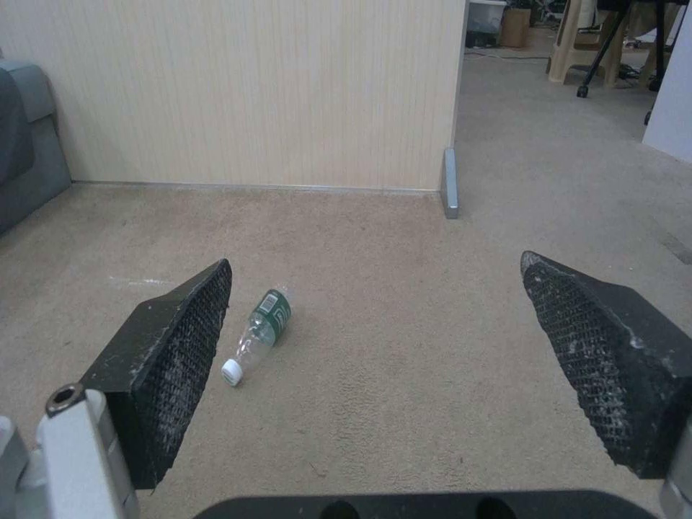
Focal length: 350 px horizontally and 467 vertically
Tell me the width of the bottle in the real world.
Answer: Approx. 2 inches.
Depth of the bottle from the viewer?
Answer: Approx. 25 inches.
